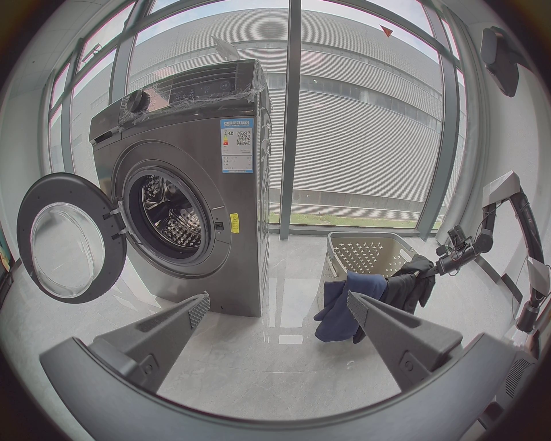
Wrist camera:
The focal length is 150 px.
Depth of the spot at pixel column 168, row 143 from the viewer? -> 0.268 m
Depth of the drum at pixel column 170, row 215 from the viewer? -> 0.513 m
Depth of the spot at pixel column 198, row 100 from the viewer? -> 0.220 m
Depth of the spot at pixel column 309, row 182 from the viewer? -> 1.094 m
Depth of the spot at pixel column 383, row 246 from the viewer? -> 0.598 m
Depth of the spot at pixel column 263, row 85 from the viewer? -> 0.233 m
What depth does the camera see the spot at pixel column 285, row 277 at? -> 0.806 m
